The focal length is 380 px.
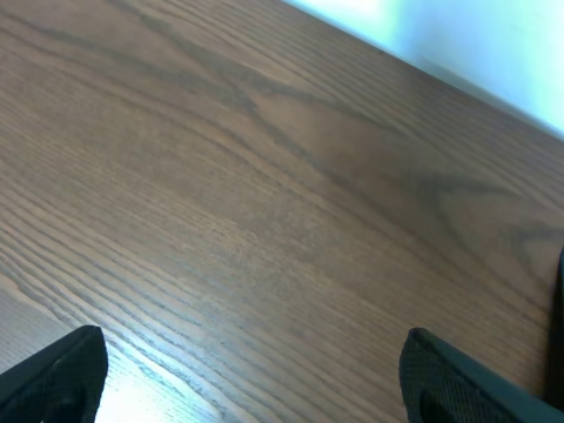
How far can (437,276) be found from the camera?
33.9cm

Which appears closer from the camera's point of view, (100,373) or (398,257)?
(100,373)

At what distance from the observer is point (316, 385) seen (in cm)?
31.7

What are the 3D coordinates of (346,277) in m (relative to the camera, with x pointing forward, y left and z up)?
(0.333, -0.054, -0.057)

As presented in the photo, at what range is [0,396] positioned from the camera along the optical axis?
2.23 inches

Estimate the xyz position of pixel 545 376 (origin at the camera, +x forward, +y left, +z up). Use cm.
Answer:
(33.3, -21.8, -13.7)

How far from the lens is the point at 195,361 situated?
12.28 inches

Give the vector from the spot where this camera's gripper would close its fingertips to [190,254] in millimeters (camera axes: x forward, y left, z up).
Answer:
(230, 70, -3)

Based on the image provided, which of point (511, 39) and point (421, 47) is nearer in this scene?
point (511, 39)

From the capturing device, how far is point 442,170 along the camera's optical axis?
355mm

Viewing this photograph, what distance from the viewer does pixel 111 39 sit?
35.0cm

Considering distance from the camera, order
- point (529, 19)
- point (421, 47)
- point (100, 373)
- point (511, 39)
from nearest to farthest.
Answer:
point (100, 373) → point (529, 19) → point (511, 39) → point (421, 47)

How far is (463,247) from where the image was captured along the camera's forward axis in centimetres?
34.5

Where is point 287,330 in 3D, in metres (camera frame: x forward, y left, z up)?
(0.322, -0.004, -0.100)

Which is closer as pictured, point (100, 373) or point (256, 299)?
point (100, 373)

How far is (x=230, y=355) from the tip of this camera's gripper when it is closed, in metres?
0.239

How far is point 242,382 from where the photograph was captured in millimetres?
312

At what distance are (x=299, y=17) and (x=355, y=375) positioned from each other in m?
0.329

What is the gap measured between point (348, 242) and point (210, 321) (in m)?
0.136

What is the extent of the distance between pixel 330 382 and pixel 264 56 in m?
0.295

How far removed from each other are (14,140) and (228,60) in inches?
8.30

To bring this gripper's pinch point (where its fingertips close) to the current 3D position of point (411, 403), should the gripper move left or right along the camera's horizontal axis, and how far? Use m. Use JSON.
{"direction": "right", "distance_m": 0.040}

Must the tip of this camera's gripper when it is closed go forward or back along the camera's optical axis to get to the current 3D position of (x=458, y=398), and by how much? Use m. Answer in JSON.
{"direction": "back", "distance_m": 0.021}

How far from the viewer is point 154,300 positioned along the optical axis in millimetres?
316

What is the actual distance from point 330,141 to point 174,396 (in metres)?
0.257

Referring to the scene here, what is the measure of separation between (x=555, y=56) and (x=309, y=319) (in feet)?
0.966

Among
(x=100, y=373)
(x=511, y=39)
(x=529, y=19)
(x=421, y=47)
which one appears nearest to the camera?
(x=100, y=373)
